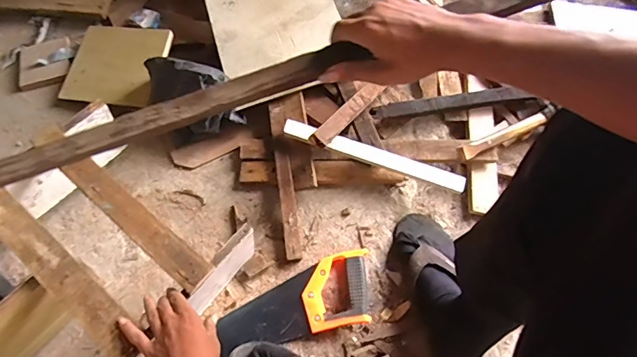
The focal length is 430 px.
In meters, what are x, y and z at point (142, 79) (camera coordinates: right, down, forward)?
(-0.379, -0.213, 0.875)

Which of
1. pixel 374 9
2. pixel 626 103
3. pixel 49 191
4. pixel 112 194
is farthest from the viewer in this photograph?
pixel 49 191

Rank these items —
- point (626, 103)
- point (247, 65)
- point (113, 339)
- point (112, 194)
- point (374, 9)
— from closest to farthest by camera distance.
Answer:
point (626, 103)
point (374, 9)
point (113, 339)
point (112, 194)
point (247, 65)

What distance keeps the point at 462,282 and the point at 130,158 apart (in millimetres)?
651

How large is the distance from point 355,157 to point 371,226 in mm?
133

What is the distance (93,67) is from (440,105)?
766 millimetres

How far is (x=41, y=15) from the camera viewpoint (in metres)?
1.013

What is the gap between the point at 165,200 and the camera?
2.674 ft

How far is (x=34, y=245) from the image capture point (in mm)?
572

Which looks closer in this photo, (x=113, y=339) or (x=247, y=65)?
(x=113, y=339)

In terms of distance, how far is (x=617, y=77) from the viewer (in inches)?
13.22

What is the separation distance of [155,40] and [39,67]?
294 mm

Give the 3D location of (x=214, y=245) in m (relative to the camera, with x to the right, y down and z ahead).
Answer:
(-0.193, 0.121, 0.771)

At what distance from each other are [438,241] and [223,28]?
2.023ft

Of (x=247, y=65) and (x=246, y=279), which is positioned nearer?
(x=246, y=279)

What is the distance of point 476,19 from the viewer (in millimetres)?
387

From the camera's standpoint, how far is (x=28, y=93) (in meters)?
0.917

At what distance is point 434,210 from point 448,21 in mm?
515

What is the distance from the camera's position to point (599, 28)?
3.524ft

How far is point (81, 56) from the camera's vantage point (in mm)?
934

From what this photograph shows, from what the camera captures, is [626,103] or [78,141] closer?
[626,103]

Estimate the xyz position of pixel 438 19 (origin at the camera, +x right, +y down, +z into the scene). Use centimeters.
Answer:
(10.9, -14.8, 39.6)

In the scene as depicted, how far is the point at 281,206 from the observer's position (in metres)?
0.784
